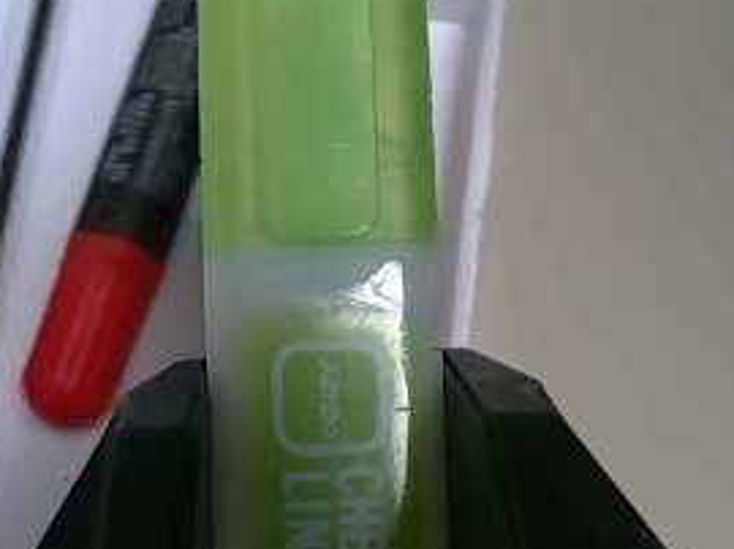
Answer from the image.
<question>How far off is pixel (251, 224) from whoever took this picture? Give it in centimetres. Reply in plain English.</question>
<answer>I'd say 10.7 centimetres.</answer>
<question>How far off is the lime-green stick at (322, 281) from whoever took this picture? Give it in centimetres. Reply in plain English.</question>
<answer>I'd say 10.6 centimetres.</answer>
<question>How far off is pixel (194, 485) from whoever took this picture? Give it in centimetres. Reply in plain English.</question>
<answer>I'd say 9.3 centimetres.</answer>
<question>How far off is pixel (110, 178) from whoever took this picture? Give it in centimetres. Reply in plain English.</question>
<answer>I'd say 18.6 centimetres.</answer>
